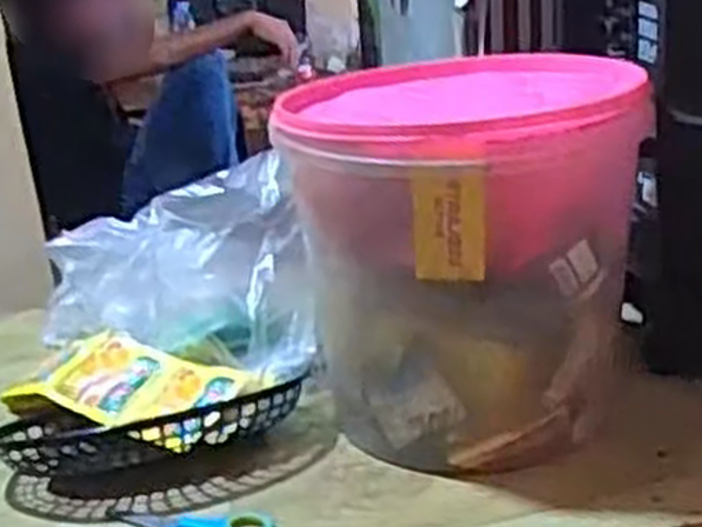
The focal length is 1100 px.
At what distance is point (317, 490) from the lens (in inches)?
29.59

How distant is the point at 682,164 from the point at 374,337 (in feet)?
0.855

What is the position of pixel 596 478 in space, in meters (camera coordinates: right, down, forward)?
(0.165, 0.144, 0.730)

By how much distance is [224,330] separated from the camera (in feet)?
2.908

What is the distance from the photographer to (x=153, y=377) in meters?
0.846

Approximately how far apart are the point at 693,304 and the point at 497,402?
19.3 cm

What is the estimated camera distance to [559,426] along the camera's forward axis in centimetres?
74.5

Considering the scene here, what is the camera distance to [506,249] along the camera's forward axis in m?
0.693

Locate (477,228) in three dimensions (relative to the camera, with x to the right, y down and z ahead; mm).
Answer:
(78, -22, 674)

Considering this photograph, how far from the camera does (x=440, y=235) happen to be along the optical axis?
0.676m

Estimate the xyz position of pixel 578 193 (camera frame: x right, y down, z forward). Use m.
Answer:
(0.145, -0.044, 0.691)

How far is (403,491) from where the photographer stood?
2.424 ft

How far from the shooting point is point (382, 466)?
0.772 m

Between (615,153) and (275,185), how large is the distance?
0.923 ft

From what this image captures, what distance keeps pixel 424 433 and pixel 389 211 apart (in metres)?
0.159

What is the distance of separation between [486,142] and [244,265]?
270 mm

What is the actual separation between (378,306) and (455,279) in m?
0.072

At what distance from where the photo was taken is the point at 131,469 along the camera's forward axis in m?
0.786
